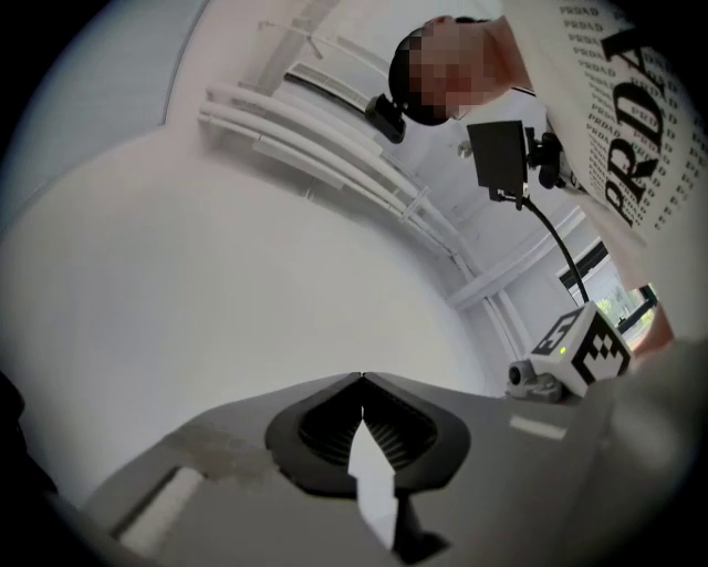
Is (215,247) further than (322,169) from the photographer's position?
No

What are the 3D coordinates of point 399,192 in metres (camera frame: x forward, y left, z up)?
(1.481, -0.417, 0.901)

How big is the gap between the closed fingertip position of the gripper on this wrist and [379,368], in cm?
76.3

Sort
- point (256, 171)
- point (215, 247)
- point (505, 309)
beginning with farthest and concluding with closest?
point (505, 309) → point (256, 171) → point (215, 247)

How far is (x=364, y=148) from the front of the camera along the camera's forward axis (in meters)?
1.122

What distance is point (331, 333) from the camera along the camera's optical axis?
73.3 cm

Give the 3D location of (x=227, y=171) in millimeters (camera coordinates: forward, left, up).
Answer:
(847, 893, 783)

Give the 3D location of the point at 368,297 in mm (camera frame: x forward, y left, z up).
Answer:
(1007, -72, -78)

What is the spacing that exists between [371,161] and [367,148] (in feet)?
0.346

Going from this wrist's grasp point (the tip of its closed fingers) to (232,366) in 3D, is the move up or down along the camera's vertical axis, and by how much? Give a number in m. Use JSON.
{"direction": "down", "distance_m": 0.216}

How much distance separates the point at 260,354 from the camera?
519mm

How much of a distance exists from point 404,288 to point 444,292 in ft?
2.554

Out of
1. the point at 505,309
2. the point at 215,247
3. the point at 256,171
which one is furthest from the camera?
the point at 505,309

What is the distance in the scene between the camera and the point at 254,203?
0.860m

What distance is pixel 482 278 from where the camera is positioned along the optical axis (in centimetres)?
155.9

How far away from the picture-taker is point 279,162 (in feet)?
4.164

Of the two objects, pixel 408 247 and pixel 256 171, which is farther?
pixel 408 247

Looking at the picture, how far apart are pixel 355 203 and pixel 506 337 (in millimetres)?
2154

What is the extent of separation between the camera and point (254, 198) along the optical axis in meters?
0.877

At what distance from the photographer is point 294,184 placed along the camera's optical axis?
1.211m

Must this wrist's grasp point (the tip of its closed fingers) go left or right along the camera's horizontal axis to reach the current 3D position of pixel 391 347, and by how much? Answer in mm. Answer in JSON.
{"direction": "right", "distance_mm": 183}

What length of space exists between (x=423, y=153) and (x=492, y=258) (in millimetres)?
1556

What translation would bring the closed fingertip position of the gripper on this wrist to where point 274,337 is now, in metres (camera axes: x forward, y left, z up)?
(0.474, 0.321, -0.148)

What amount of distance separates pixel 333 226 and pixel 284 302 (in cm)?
73.5

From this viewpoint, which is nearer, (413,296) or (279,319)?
(279,319)

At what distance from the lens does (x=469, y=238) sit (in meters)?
2.102

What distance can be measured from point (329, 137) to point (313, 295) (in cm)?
120.4
